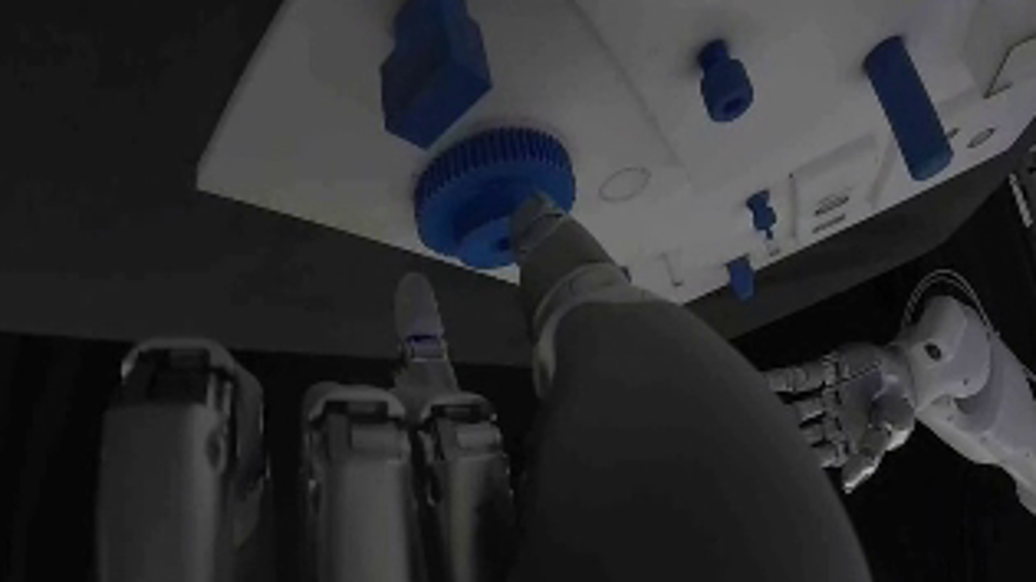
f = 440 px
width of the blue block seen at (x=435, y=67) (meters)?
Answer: about 0.024 meters
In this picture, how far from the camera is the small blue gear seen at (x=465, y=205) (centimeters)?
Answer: about 14.8 centimeters
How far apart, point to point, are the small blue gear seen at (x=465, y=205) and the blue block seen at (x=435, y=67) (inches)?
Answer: about 2.7 inches
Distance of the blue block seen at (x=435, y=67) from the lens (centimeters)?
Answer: about 8.1 centimeters
